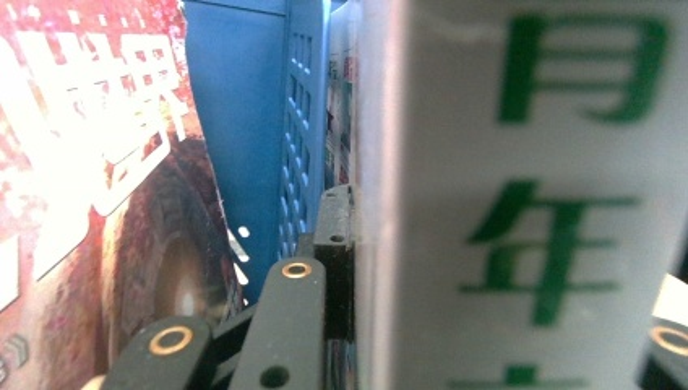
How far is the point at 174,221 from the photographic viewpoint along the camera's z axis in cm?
12.3

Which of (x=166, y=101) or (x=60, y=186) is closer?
(x=60, y=186)

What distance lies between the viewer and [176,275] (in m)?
0.120

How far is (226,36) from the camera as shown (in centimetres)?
17.1

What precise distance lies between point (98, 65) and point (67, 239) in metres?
0.047

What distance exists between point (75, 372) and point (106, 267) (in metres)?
0.022

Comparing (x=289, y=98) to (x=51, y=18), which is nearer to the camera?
(x=51, y=18)

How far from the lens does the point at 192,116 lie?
0.155 meters

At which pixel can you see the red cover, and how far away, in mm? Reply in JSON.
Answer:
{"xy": [80, 163], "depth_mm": 77}

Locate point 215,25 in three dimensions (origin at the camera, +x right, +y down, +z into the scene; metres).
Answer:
(-0.062, -0.081, 0.168)

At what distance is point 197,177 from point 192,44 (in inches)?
2.63

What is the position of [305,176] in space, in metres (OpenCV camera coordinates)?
(-0.015, -0.007, 0.138)

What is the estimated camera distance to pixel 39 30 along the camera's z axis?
70 millimetres

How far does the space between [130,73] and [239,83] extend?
78 millimetres

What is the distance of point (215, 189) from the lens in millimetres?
170

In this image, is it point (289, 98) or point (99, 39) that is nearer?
point (99, 39)

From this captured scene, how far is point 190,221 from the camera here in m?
0.140

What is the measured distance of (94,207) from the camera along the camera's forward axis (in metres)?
0.080
